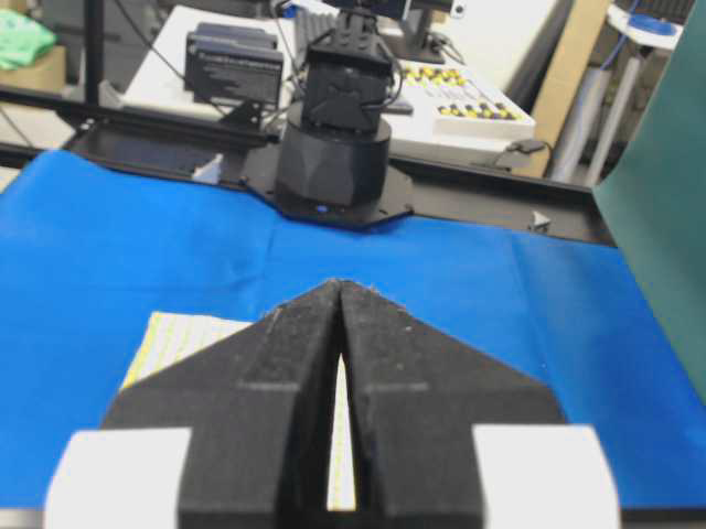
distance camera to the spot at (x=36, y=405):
46 cm
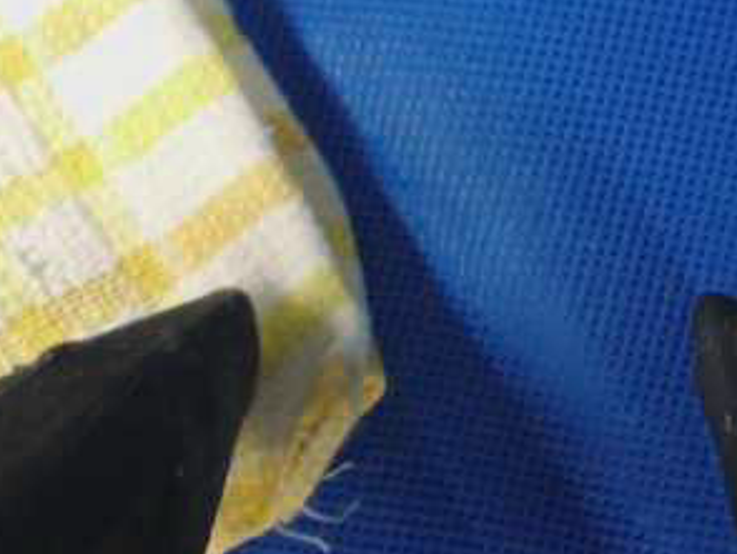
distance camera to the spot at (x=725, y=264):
18 cm
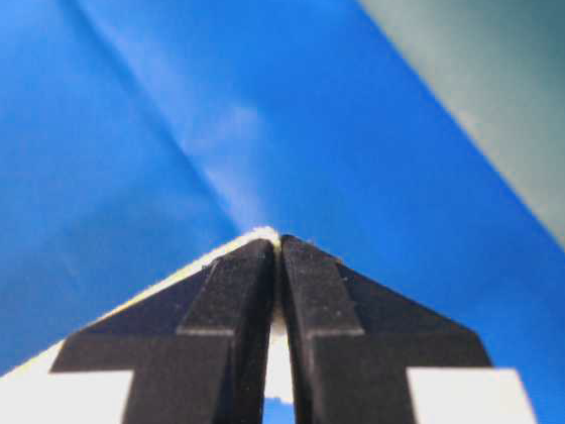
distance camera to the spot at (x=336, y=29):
36 cm
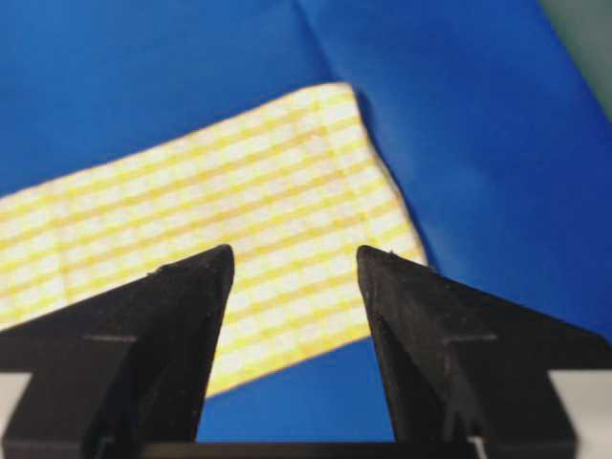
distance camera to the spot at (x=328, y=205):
33 cm
